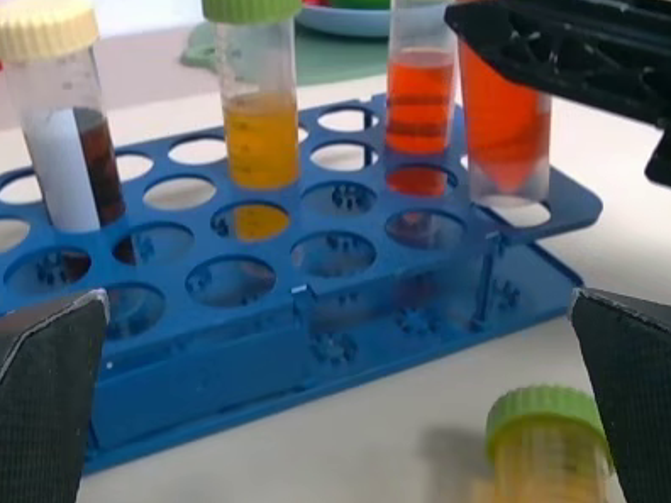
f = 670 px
1. the depth at the spot at pixel (356, 309), in cm? Return JSON.
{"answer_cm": 25.3}
2. Could you work out the distance between the spot at pixel (60, 409) and the spot at pixel (431, 359), in cm? Return JSON.
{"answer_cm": 17.4}
3. I'd like the distance from the camera to the spot at pixel (441, 283). Give it in cm. Return JSON.
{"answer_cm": 26.1}
4. Distance from camera to the spot at pixel (431, 359): does it exceed 51 cm? Return JSON.
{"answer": false}
5. Check whether the distance from the camera to the spot at pixel (232, 109) exceeds 50 cm. Return JSON.
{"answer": false}
6. Could you estimate how far the spot at pixel (60, 409) is from the camera, in cm? Return JSON.
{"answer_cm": 8.0}
7. Estimate how far the spot at pixel (536, 166) lies from the spot at pixel (232, 109) in the physical scene. Give it in cm. Return JSON.
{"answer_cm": 10.8}
8. Out of the spot at pixel (46, 403) and the spot at pixel (536, 166), which one is the farther away? Return JSON.
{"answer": "spot at pixel (536, 166)"}
